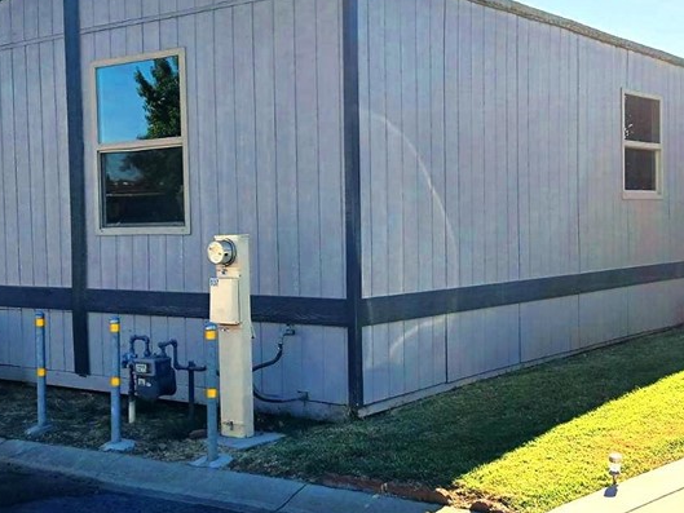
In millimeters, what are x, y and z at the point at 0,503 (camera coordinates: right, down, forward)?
(-2187, 1580, 6179)

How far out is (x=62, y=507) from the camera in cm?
607

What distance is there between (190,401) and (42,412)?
1300 millimetres

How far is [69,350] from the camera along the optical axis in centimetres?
962

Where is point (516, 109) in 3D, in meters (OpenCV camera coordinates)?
(1.76, -1.49, 9.55)

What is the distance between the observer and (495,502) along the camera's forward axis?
5522 millimetres

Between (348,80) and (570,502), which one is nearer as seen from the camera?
(570,502)

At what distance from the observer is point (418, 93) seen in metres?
8.16

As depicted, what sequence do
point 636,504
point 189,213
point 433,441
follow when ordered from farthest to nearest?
1. point 189,213
2. point 433,441
3. point 636,504

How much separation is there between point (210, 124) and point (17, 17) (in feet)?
10.2

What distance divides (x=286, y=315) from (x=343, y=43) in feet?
7.46

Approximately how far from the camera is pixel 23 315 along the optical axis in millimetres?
10081

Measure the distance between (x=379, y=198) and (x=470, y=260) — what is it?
1.49m

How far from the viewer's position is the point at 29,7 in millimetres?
9862

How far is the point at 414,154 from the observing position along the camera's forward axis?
810 cm

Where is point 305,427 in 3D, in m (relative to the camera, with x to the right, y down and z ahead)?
(-0.29, 1.35, 7.59)

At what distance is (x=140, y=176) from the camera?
9.00m

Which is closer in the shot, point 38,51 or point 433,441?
point 433,441

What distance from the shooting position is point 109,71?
9.17m

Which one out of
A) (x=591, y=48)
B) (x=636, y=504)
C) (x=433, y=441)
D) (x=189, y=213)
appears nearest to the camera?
(x=636, y=504)

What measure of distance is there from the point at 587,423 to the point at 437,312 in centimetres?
175

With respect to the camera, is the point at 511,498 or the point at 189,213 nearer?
the point at 511,498

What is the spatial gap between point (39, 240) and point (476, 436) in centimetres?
528
